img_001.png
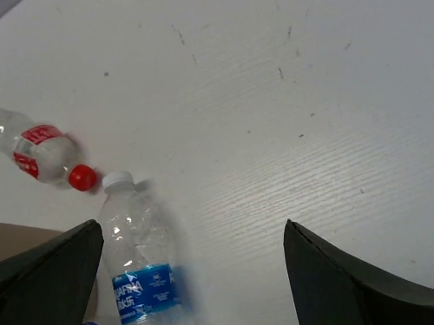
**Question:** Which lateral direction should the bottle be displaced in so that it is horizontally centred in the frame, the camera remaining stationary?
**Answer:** Right.

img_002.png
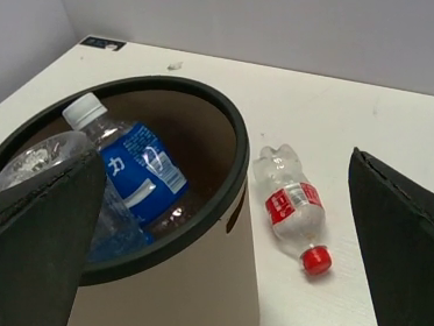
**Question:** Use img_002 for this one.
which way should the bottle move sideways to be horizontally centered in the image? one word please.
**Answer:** Left.

